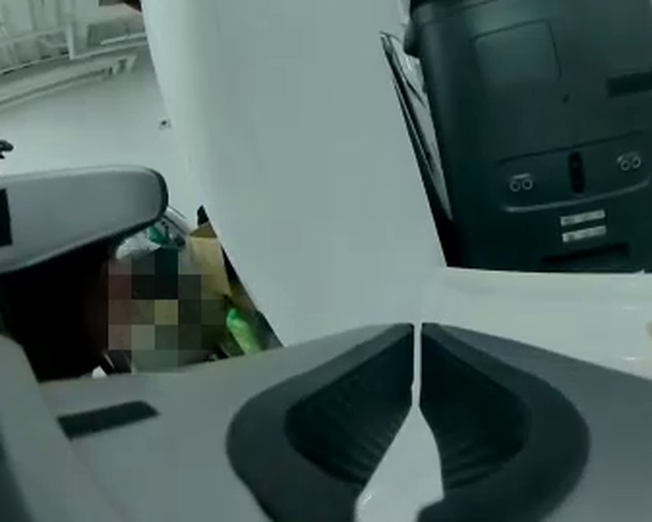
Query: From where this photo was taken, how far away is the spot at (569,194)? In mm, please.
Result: ~432 millimeters
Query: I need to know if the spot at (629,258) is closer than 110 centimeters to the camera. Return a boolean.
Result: true
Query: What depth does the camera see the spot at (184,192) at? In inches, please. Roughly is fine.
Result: ~144 inches
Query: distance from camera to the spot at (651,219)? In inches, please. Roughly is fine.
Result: ~14 inches
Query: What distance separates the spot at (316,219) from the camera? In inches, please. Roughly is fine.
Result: ~12 inches
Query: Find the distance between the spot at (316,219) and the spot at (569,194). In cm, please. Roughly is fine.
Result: ~50 centimeters
